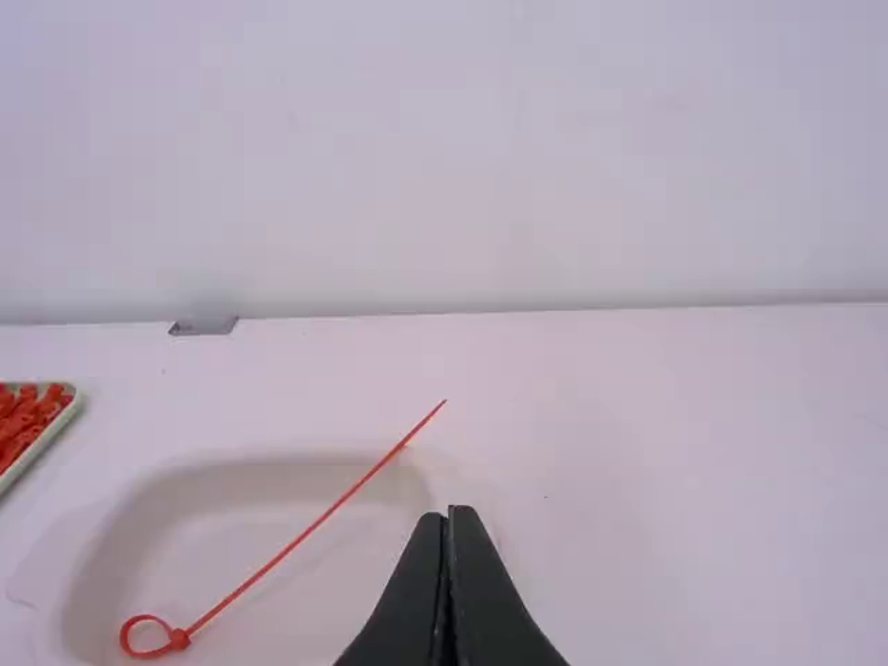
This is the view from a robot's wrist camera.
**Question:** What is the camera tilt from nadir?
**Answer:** 60 degrees

